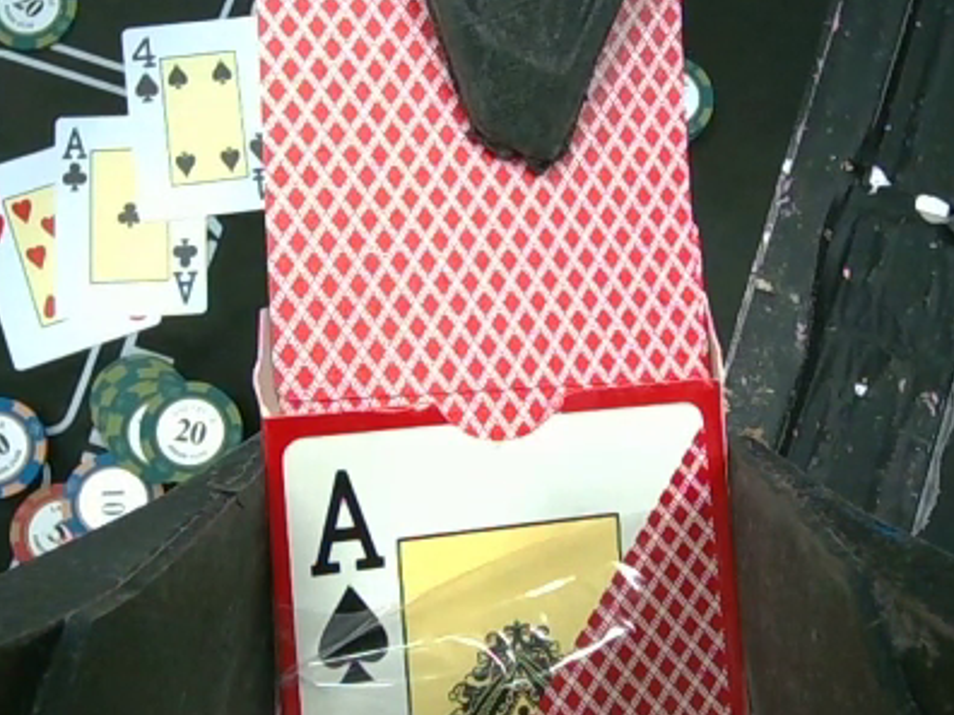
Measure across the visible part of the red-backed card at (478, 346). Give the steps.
Physical size ≈ 6.1 cm
Edges: (272, 361), (707, 330)
Size in pixels = √((707 − 272)² + (361 − 330)²) = 436 px
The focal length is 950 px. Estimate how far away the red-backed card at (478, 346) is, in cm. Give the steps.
Distance from the camera = focal length × physical size ÷ size in pixels = 950 × 6.1 ÷ 436 = 13.3 cm
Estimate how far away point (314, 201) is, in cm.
12.7
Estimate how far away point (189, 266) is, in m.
0.400
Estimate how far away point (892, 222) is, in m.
0.431
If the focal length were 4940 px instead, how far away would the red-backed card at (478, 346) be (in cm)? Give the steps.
Distance from the camera = focal length × physical size ÷ size in pixels = 4940 × 6.1 ÷ 436 = 69.1 cm
